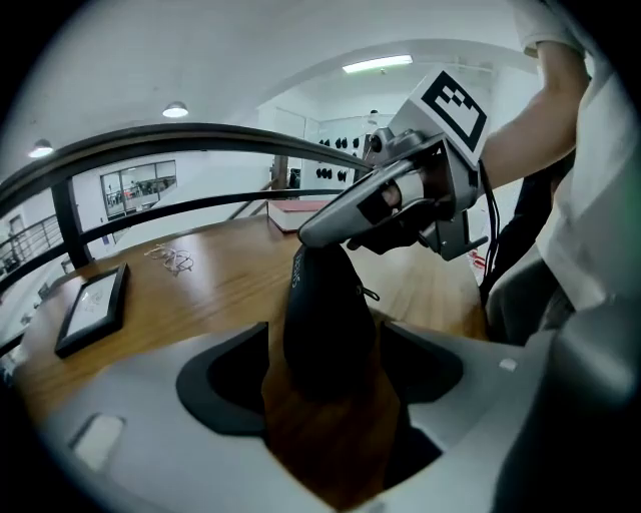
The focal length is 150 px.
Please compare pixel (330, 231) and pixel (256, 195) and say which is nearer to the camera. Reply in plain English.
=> Closer: pixel (330, 231)
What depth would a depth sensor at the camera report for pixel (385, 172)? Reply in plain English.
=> Somewhere near 10.7 cm.
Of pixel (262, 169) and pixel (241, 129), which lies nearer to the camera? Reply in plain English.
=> Pixel (241, 129) is nearer the lens.
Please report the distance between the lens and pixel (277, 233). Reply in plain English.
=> About 34.0 cm from the camera.
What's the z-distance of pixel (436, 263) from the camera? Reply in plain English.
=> About 28.1 cm.
